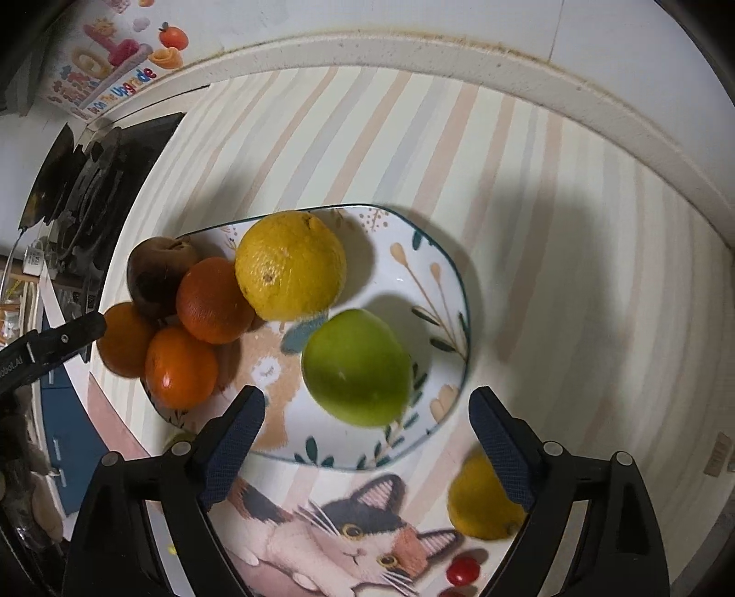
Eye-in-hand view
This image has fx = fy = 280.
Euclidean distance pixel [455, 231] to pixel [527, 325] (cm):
7.7
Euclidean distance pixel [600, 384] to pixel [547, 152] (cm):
18.0
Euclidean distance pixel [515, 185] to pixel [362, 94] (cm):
16.1
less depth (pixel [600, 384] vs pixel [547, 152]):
pixel [600, 384]
